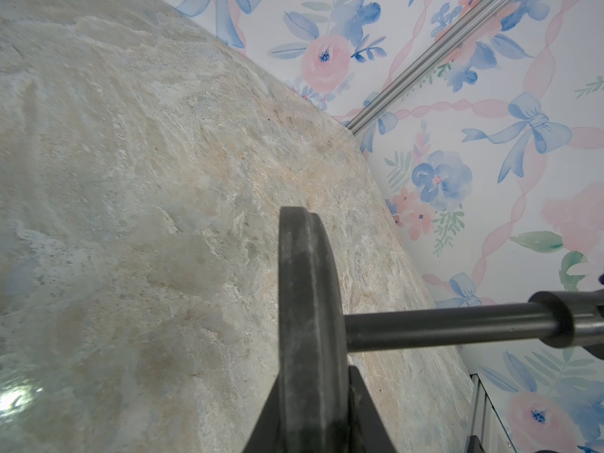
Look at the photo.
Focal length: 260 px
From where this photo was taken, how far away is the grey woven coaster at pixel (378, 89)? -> I'd need a view that shows the grey woven coaster, and this one doesn't.
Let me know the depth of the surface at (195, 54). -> About 36.9 cm.
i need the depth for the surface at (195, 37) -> 38.9 cm, roughly.
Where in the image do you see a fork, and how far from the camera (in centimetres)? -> I can't answer that: there isn't a fork in the photo.
